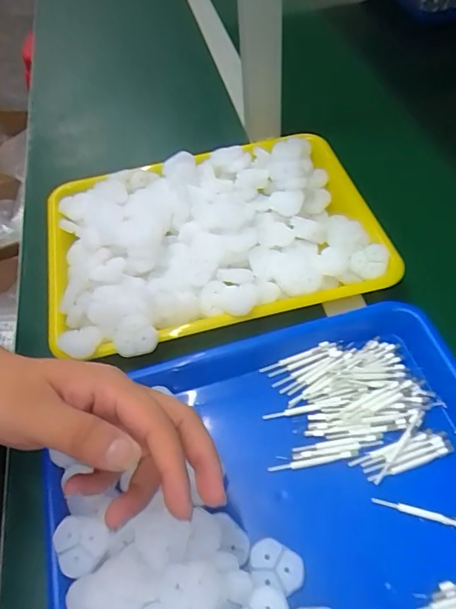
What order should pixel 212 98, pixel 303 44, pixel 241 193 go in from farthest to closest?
1. pixel 212 98
2. pixel 303 44
3. pixel 241 193

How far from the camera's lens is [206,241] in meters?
0.454

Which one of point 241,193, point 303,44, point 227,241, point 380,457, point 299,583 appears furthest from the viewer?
point 303,44

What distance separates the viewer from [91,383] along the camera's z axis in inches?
10.28

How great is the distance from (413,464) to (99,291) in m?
0.303

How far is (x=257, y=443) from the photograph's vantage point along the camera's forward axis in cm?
37.3

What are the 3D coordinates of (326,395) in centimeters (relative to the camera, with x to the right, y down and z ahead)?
(8.1, 7.5, 38.6)

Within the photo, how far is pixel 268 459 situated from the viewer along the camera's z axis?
0.364 m

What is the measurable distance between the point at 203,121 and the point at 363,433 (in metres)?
0.863

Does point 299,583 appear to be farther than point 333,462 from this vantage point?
No

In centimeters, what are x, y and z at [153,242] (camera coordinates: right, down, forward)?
(-7.2, -6.0, 45.7)

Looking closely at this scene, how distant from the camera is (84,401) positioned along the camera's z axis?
257 mm

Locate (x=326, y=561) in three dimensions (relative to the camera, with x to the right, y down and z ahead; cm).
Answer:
(6.8, 17.8, 32.5)

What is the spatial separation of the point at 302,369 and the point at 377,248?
0.468ft

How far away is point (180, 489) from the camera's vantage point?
9.59 inches

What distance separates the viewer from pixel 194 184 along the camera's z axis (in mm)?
489

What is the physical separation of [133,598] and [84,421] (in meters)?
0.124

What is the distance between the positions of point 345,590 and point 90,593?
166 mm

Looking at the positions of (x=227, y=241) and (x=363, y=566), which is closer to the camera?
(x=363, y=566)

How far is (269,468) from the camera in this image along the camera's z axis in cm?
35.9

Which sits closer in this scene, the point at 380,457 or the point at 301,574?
the point at 301,574

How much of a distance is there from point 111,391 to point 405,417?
0.236 meters

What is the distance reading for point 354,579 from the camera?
317mm
